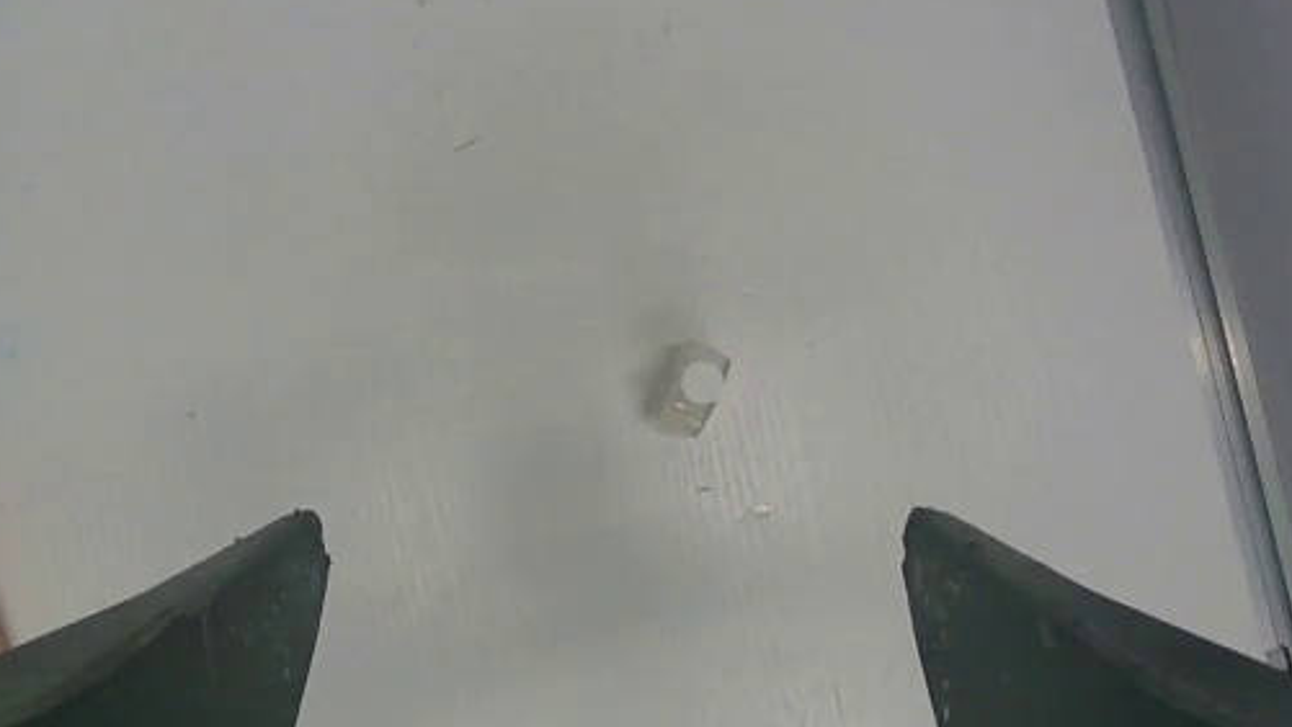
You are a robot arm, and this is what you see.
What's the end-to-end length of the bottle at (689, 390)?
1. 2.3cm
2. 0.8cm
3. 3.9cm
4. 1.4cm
3. 3.9cm
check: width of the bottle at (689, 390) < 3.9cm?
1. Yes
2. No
1. Yes
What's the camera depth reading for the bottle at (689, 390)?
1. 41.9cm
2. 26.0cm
1. 41.9cm
